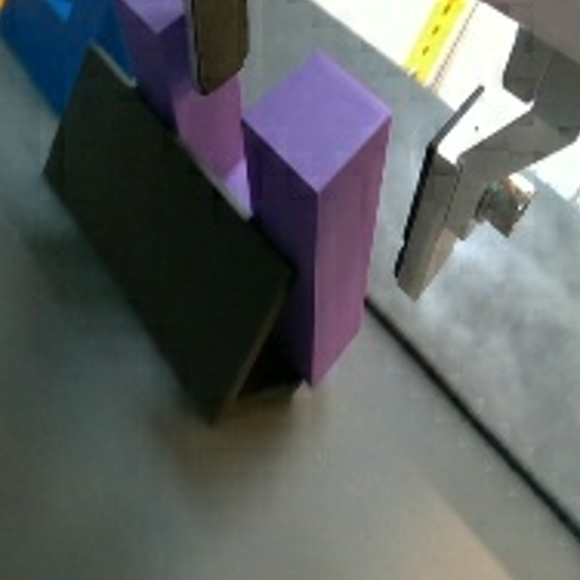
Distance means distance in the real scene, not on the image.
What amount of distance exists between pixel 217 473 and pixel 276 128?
7.8 cm

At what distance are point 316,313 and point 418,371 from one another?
209 millimetres

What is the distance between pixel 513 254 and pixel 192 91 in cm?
31.8

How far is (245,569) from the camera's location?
0.129 metres

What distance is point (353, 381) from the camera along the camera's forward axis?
26.6cm

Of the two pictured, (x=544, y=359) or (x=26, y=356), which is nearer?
(x=26, y=356)

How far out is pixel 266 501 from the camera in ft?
0.501

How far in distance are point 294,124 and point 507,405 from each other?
0.278m

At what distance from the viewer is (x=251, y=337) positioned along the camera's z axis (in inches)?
6.07

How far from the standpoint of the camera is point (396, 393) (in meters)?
0.292

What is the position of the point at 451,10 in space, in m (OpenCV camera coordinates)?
(0.178, -0.231, 0.522)

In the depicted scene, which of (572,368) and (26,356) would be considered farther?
(572,368)

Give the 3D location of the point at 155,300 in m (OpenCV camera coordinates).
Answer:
(-0.048, 0.003, 0.173)

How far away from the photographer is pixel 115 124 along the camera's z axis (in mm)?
183

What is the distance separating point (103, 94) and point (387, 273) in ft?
0.840

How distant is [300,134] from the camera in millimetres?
128

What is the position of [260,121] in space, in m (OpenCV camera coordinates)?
(-0.008, -0.035, 0.130)

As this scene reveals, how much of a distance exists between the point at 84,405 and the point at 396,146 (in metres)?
0.372

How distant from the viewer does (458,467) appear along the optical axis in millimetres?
271

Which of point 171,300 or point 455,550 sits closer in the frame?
point 171,300

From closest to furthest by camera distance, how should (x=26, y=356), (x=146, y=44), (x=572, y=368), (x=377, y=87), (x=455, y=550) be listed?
(x=26, y=356), (x=146, y=44), (x=455, y=550), (x=572, y=368), (x=377, y=87)

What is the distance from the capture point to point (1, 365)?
123 mm

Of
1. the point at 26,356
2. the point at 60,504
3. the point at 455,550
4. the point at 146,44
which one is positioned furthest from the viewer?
the point at 455,550
